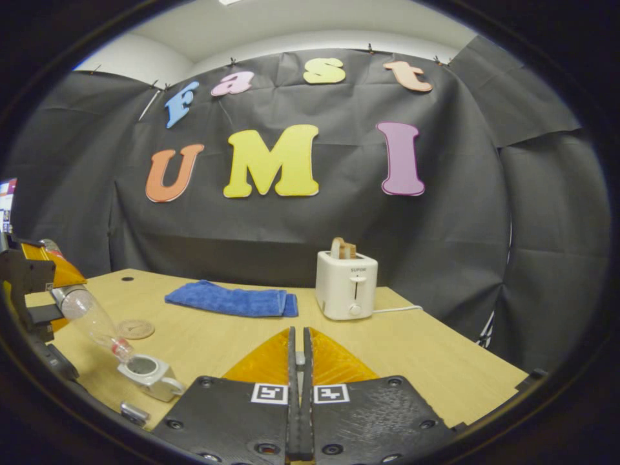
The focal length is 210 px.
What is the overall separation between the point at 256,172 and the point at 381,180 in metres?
0.43

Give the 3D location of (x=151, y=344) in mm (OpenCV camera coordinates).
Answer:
(-297, 232, 259)

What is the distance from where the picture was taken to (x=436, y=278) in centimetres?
63.7

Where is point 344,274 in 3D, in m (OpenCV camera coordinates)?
(0.078, 0.104, 0.460)

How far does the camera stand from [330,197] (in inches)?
26.87

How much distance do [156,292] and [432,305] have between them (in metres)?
0.96

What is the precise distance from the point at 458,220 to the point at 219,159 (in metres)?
0.92

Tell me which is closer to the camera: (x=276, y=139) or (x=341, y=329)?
(x=341, y=329)

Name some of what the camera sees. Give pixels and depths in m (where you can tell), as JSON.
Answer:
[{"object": "white toaster", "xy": [347, 286], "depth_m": 0.462}, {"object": "folded blue towel", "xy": [232, 300], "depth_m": 0.531}, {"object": "bottle", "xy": [93, 319]}, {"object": "coaster", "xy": [135, 329], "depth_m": 0.285}, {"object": "teapot", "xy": [148, 374]}, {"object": "wooden table", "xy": [442, 367], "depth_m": 0.234}]

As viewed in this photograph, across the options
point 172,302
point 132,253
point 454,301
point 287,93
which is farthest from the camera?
point 132,253

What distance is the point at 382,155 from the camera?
25.00 inches

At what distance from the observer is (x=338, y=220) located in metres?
0.69

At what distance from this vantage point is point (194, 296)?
1.703 ft

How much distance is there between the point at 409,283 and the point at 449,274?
6.12 inches

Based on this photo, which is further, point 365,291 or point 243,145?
point 243,145

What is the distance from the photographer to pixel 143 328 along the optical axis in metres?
0.30

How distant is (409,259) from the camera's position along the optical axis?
67.0cm

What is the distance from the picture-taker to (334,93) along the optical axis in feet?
2.21
